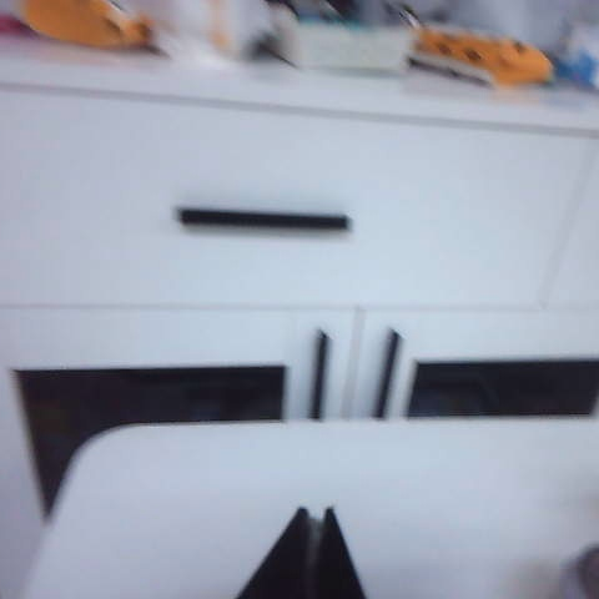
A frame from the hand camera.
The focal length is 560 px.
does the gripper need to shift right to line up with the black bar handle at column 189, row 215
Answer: No
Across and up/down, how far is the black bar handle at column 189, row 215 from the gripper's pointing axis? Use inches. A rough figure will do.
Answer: 6 to the left, 4 down
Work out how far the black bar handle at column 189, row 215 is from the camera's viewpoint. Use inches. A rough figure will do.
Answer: 19
